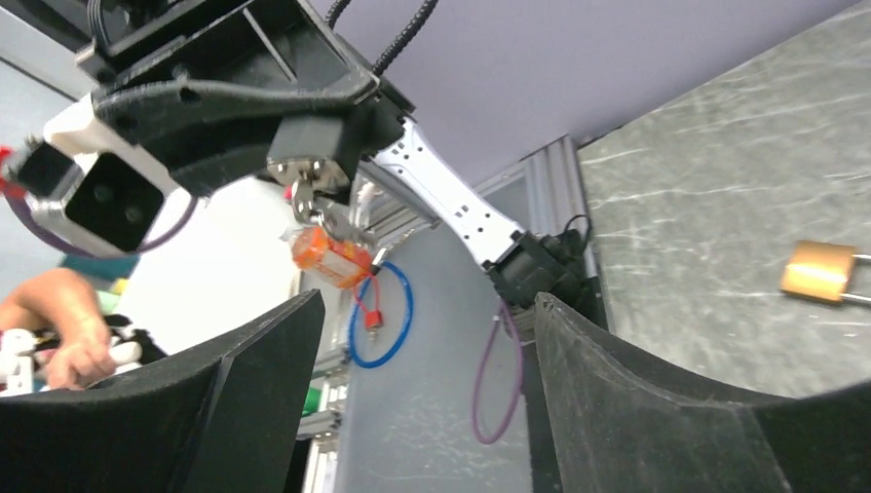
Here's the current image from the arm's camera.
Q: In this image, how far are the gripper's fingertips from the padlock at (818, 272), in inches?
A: 17.3 inches
